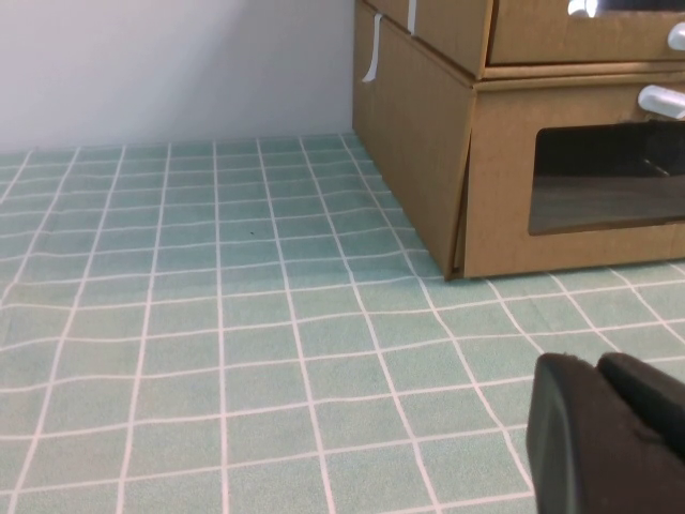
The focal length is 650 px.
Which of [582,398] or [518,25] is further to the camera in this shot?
[518,25]

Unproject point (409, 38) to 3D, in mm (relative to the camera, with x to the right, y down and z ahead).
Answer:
(52, -162, 462)

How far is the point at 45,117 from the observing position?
0.628 m

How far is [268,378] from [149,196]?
26.1cm

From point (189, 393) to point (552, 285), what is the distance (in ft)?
0.812

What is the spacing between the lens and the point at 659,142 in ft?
1.595

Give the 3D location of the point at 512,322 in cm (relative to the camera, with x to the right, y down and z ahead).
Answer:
(10.8, 3.5, 40.0)

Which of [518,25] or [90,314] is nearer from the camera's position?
[518,25]

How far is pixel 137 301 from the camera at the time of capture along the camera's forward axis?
416 mm

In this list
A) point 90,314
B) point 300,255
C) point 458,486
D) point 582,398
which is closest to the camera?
point 582,398

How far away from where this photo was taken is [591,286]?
43.6 cm

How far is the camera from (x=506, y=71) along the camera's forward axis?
14.17 inches

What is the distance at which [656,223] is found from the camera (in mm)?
446

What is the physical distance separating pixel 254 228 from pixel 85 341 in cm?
16.5

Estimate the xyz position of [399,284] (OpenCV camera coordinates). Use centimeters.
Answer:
(4.3, 1.2, 43.7)

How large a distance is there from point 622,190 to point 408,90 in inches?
6.84

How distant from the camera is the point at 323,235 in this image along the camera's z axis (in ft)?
1.627

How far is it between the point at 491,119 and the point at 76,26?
411 mm

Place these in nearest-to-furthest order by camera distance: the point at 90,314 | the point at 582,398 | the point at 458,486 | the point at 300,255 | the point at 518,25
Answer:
the point at 582,398
the point at 458,486
the point at 518,25
the point at 90,314
the point at 300,255

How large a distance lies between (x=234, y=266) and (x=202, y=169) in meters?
0.180

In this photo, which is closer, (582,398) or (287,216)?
(582,398)

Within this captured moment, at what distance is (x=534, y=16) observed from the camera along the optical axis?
34.7 cm

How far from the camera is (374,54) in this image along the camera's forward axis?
0.559 meters
